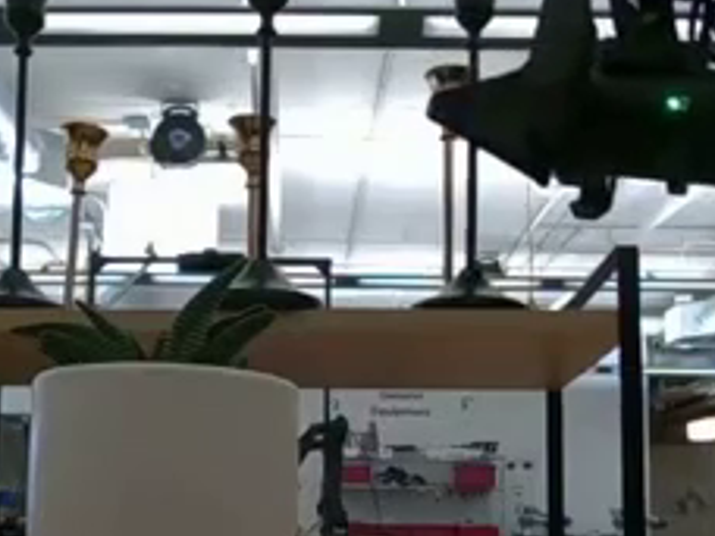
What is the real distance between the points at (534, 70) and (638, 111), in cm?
7.7
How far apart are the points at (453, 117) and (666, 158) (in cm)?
11.9
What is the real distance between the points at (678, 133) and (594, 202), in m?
0.093
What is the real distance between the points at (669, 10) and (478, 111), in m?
0.104
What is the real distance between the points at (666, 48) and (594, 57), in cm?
5.5
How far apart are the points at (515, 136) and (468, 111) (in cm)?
3.7
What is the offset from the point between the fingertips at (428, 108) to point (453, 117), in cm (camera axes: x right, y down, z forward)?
1.1, 1.1, -1.8
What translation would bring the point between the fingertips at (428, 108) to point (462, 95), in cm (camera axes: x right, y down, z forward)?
1.6, -0.1, -1.9
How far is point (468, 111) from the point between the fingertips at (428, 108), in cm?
3.2
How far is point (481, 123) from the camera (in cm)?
55.2
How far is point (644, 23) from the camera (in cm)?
51.1
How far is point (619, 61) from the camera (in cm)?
51.5
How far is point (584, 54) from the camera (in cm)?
46.2
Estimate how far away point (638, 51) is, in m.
0.512
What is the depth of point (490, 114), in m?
0.552
